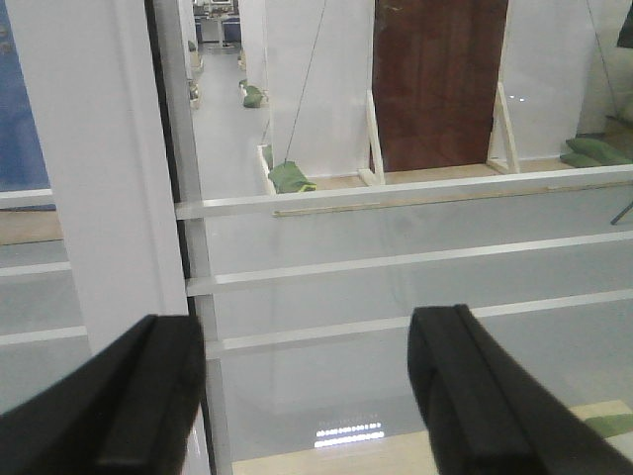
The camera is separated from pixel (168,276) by 0.358 m.
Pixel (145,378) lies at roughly 0.091 m from the camera.
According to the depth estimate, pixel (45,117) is 0.304 m from the camera.
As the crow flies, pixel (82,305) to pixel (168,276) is 0.064 m.
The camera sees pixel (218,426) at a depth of 0.450 m.
